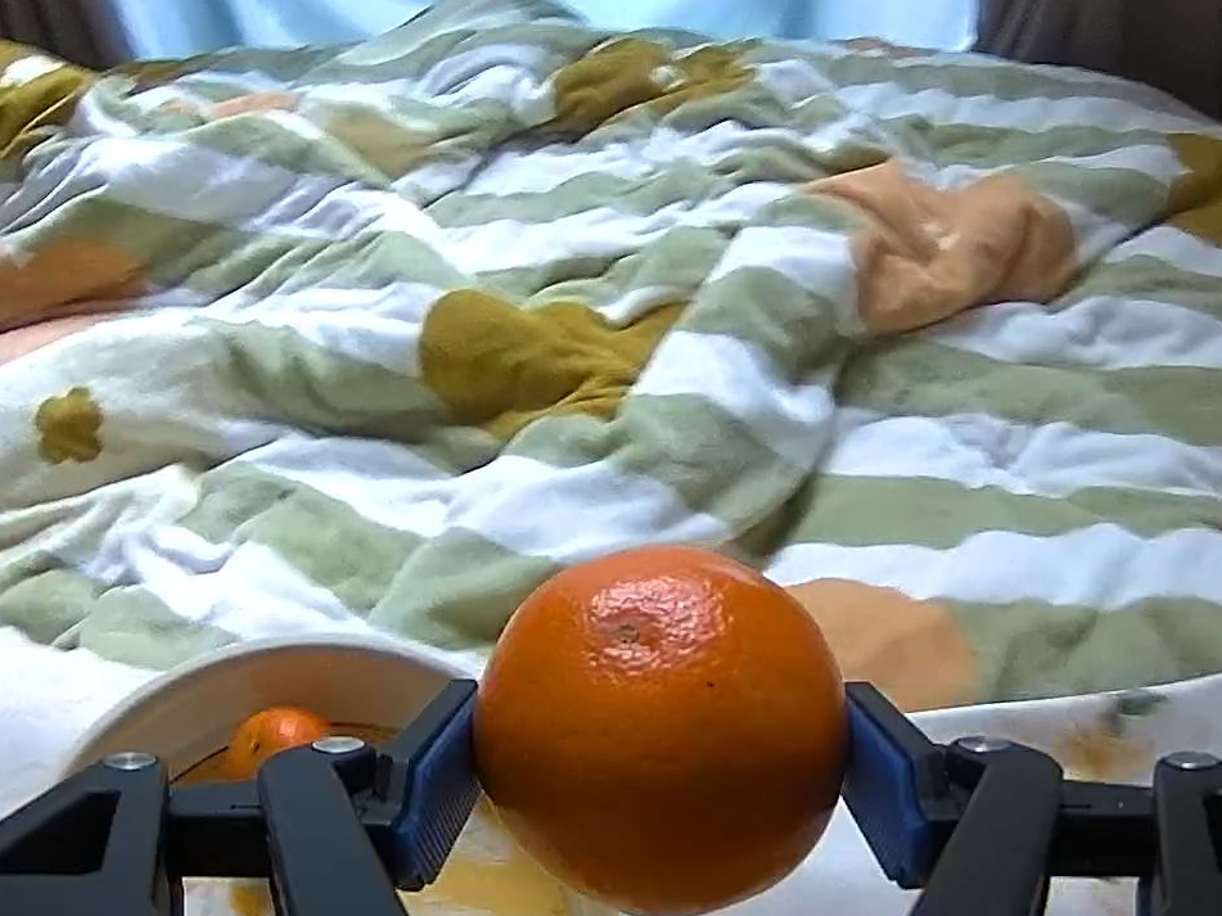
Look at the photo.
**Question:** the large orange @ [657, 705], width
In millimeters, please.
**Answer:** 48

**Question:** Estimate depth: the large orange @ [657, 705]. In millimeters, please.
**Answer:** 112

